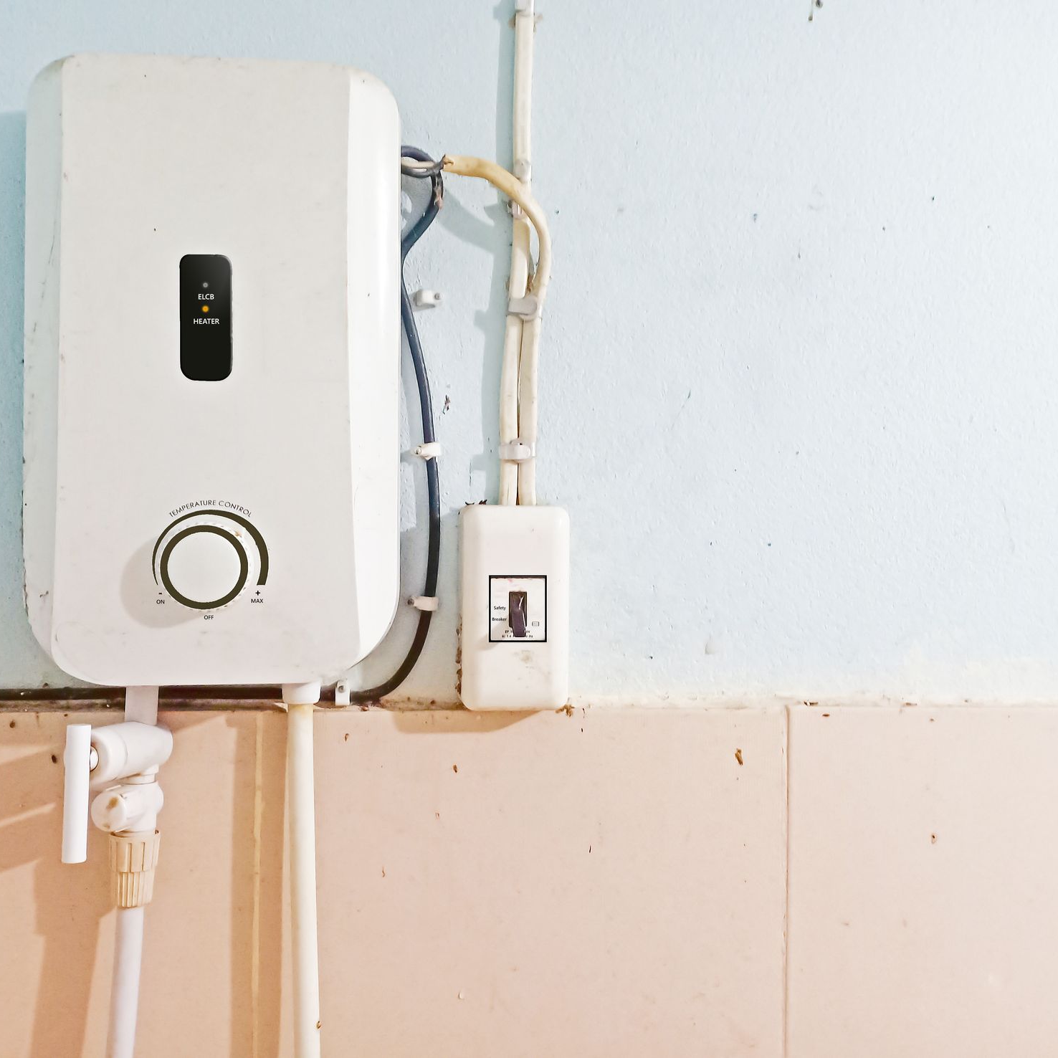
> Compute the real length of the valve handle lever at [76, 790].
Around 77 mm
> Not the length, the width: how wide is the white pvc water pipe at [302, 866]?
Around 18 mm
> width of the white plastic heater casing at [239, 429]?
Around 217 mm
> What's the end-to-end length of the white plastic heater casing at [239, 429]?
Around 366 mm
> How wide should I open the fingers to get around the valve handle lever at [76, 790]?
Around 15 mm
